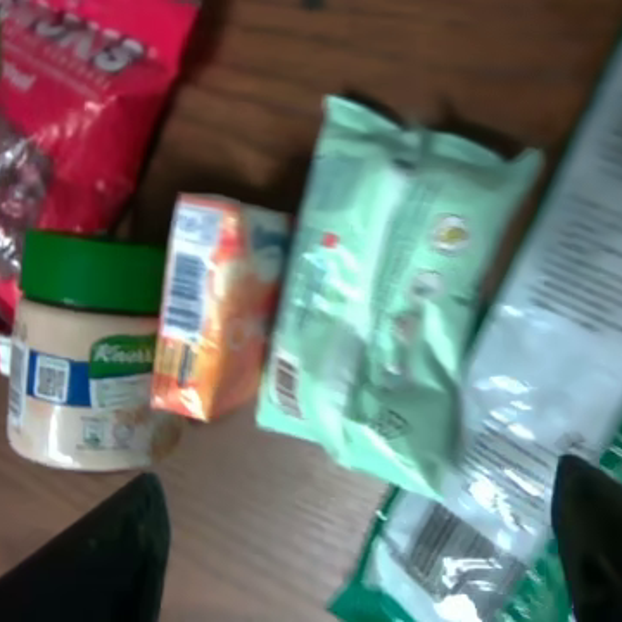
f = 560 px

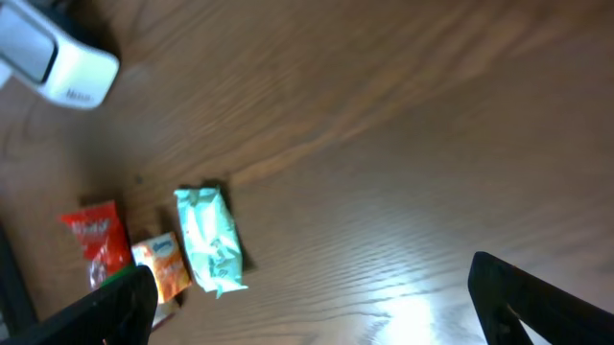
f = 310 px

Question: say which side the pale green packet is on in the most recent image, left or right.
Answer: left

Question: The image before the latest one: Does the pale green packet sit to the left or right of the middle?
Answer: right

